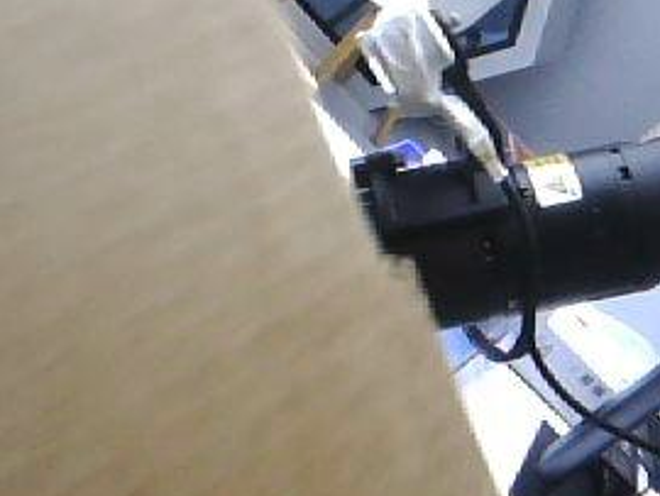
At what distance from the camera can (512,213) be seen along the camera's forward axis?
0.480 metres

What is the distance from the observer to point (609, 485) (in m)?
1.380

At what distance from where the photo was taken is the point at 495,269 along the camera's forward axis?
1.601 ft

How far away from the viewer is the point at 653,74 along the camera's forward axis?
144.64 inches

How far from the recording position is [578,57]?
3785 mm

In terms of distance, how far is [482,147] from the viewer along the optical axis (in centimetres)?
48.1
